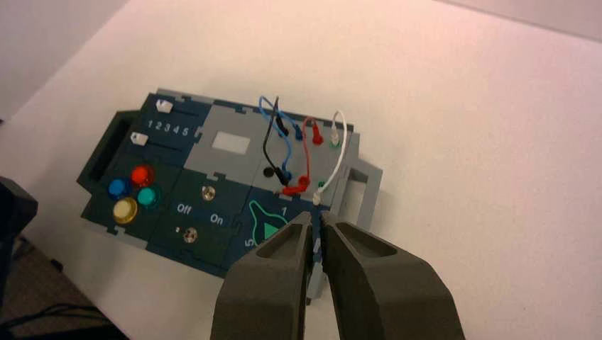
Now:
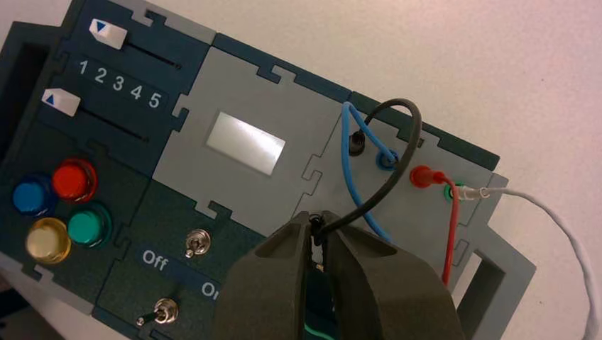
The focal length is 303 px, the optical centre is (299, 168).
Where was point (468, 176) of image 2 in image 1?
[341, 135]
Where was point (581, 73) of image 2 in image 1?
[411, 99]
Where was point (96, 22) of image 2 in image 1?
[159, 100]
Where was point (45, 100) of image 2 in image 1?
[132, 137]
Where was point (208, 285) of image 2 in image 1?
[214, 216]
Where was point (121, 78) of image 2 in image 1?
[168, 125]
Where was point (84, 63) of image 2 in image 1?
[150, 122]
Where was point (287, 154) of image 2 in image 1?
[251, 143]
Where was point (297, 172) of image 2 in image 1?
[257, 150]
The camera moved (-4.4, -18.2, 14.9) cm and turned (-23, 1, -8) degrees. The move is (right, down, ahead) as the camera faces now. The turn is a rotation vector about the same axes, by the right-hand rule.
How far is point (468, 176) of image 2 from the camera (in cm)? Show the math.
Match in image 1: (341, 135)
Lens distortion: small
Without the rotation = (341, 135) rotated by (23, -1, 8) degrees = (355, 6)
Parallax in y = 6 - 176 = -170 px
Pixels from centre = 6 - 168 = -162 px
Depth = (focal length * move down - pixels from centre * move ahead) / parallax = (303 * (-18.2) - (-162) * 14.9) / (-170) = (-5514.6 - (-2413.8)) / (-170) = -3100.8 / (-170) = 18.2 cm
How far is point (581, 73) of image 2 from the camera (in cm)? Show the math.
Match in image 1: (411, 99)
Lens distortion: small
Without the rotation = (411, 99) rotated by (23, -1, 8) degrees = (445, -28)
Parallax in x = 445 - 581 = -136 px
Pixels from centre = 445 - 299 = 146 px
Depth = (focal length * move right - pixels from centre * move ahead) / parallax = (303 * (-4.4) - 146 * 14.9) / (-136) = (-1333.2 - 2175.4) / (-136) = -3508.6 / (-136) = 25.8 cm
